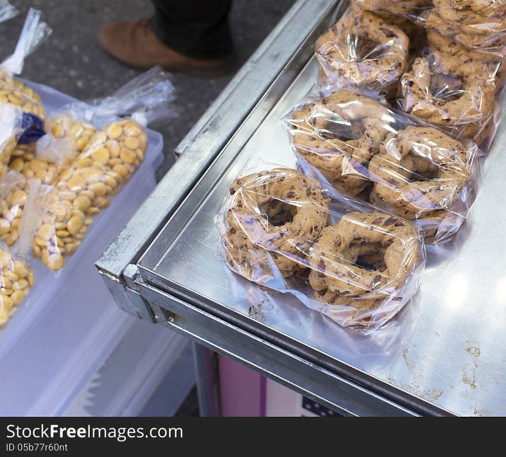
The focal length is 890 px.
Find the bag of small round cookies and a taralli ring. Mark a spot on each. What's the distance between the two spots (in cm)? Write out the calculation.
Bag of small round cookies: at (320, 246), depth ~ 73.8 cm
Taralli ring: at (363, 263), depth ~ 75.2 cm
Difference across the image ~ 4.0 cm
Depth difference = 75.2 - 73.8 = 1.4 cm
Straight-line distance = sqrt(difference across the image**2 + depth difference**2) = sqrt(4.0**2 + 1.4**2) = 4.2 cm
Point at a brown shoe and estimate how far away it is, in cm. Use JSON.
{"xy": [152, 50], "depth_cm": 163.9}
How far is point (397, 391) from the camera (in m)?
0.713
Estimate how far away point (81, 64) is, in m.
1.646
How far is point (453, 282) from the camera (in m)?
0.760
